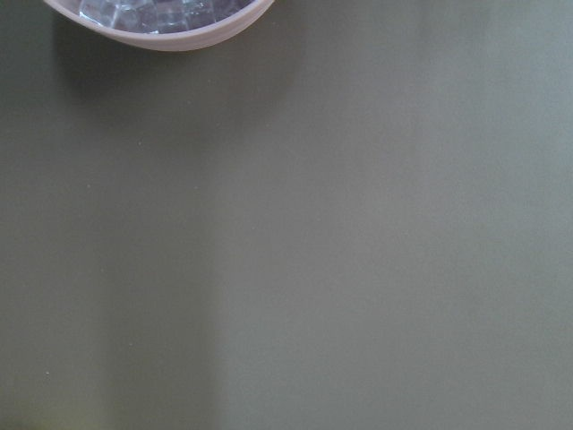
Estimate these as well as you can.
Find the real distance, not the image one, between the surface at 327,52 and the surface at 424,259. I'd say 0.189 m.
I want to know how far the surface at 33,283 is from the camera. Roughly 0.332 m.
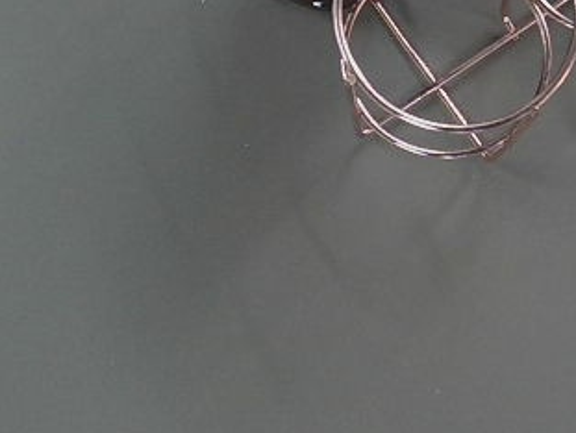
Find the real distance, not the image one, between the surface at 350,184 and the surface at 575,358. I'd say 0.130 m.
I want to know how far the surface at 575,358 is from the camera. Roughly 0.389 m.
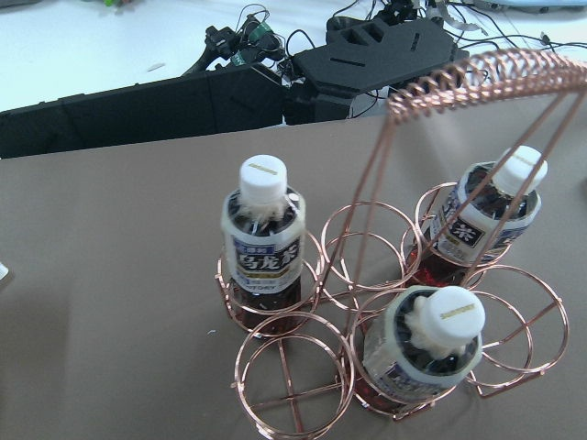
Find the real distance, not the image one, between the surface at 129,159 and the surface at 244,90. I'd say 0.186 m.
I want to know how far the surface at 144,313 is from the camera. Roughly 0.450 m.
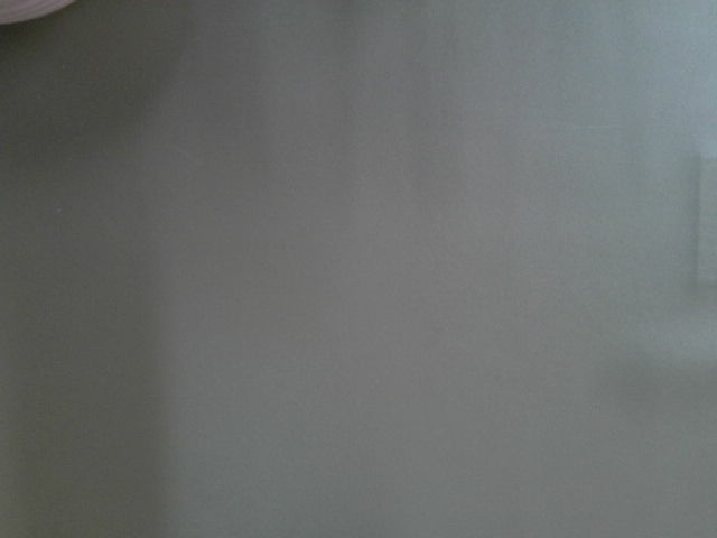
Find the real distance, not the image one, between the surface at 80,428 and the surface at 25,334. I'd say 0.068 m.
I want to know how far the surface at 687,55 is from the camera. Roughly 0.372 m.
